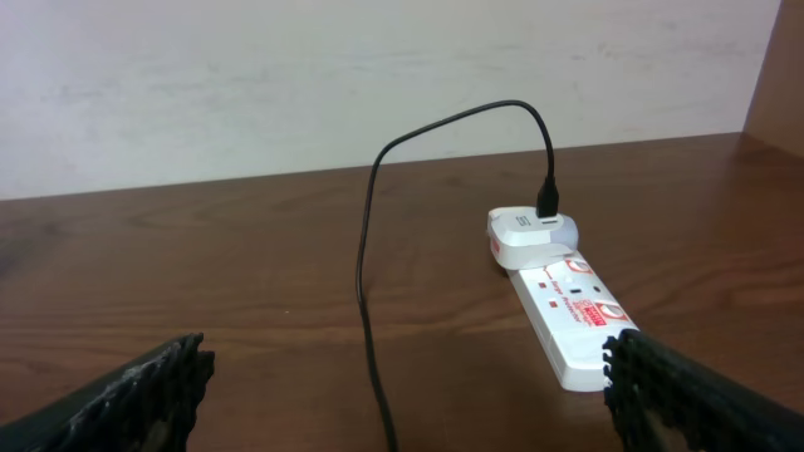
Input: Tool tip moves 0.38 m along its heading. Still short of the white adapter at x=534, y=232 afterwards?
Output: No
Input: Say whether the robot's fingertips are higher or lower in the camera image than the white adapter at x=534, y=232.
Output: Lower
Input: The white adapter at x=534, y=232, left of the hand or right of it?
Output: Right
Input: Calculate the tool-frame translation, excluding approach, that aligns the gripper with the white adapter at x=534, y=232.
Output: 0.109 m right, then 0.072 m down
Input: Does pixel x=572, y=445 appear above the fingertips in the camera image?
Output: No
